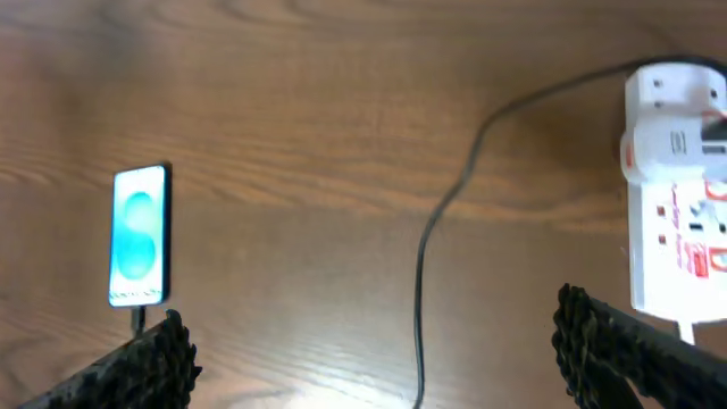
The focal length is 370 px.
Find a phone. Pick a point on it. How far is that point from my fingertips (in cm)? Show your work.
Where the fingertips would meet: at (359, 338), depth ~ 9.5 cm
Phone: at (140, 283), depth ~ 40.2 cm
Ahead = object depth - fingertip depth = 40.2 - 9.5 = 30.7 cm
Right of the fingertips ~ -24.1 cm
Down from the fingertips ~ 5.4 cm
Straight-line distance = sqrt(ahead**2 + right**2 + down**2) = sqrt(30.7**2 + (-24.1)**2 + 5.4**2) = 39.4 cm
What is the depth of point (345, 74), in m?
0.40
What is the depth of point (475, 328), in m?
0.32
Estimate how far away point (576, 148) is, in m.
0.33
